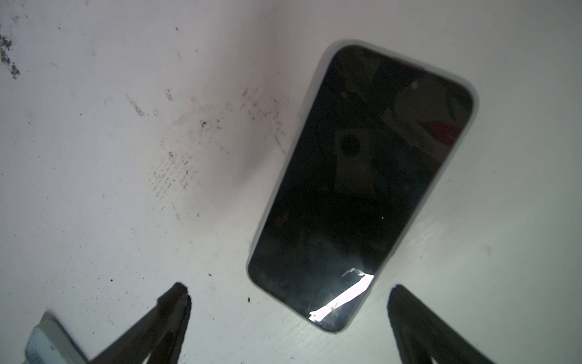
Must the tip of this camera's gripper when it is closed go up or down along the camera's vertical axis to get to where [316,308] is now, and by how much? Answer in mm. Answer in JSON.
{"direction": "down", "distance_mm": 30}

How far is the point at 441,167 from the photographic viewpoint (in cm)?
10.5

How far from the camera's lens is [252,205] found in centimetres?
14.3

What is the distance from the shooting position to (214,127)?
14.2 cm

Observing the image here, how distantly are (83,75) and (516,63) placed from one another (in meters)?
0.286

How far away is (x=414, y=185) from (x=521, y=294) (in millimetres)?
78

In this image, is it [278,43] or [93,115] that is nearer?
[278,43]

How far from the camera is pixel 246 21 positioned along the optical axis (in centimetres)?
12.7

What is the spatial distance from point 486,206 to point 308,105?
10.8cm

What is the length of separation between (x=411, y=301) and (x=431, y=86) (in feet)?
0.300

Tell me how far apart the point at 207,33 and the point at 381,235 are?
16.1 centimetres

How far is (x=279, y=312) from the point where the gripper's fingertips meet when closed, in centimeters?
6.9

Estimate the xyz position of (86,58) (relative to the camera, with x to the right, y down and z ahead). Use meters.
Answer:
(-0.164, -0.090, 0.165)

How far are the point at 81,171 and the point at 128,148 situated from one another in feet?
0.200

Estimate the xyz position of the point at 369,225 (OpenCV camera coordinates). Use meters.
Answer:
(0.046, 0.025, 0.117)

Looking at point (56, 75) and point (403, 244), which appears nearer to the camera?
point (403, 244)

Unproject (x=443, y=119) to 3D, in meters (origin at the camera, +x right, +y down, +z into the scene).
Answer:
(0.075, -0.027, 0.100)

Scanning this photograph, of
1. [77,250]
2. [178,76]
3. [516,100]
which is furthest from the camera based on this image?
[77,250]

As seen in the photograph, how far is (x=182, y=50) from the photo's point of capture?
14.1 centimetres

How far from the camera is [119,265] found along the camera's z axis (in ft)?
0.612

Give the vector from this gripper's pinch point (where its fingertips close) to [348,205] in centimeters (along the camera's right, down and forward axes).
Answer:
(3.5, -3.6, 2.5)

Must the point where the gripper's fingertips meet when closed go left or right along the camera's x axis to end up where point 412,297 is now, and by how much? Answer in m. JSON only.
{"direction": "right", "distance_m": 0.050}

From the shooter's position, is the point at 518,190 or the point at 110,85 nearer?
the point at 518,190

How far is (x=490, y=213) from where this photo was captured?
0.106 m

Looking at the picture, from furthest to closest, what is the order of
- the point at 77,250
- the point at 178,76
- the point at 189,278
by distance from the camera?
the point at 77,250
the point at 189,278
the point at 178,76

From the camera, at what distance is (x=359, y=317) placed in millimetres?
133

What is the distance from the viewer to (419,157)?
0.105 meters
